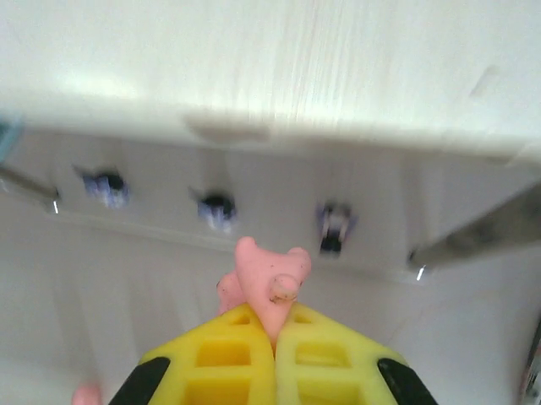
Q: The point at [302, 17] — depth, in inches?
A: It's about 4.8 inches away.
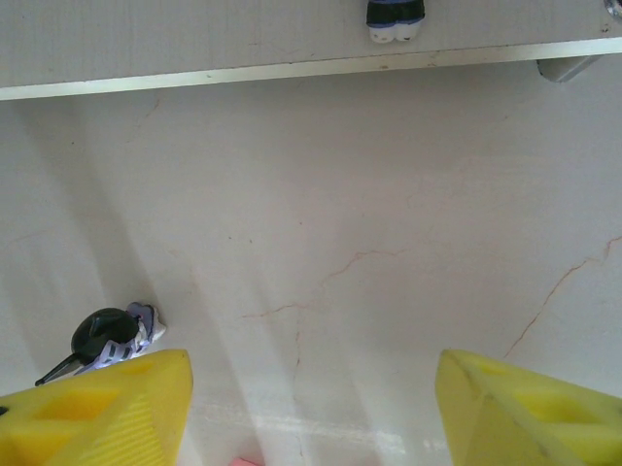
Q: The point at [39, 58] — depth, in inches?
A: It's about 7.4 inches away.
